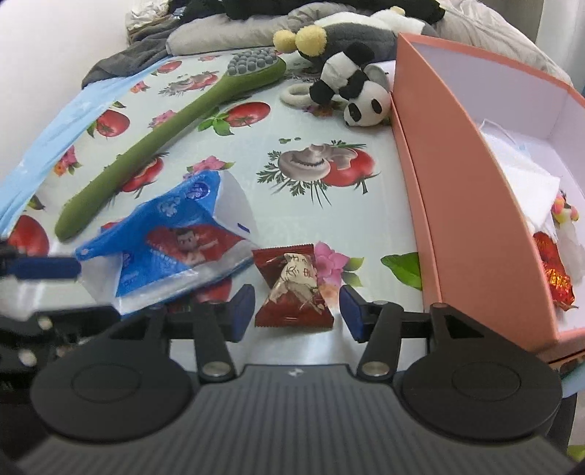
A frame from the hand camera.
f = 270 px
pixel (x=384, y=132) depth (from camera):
31.9 cm
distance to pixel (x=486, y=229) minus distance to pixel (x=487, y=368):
5.9 cm
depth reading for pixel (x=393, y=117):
30.3 cm
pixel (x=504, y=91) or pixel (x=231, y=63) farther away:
Pixel (x=231, y=63)
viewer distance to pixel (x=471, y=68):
26.0 cm
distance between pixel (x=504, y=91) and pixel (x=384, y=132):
20.7 cm
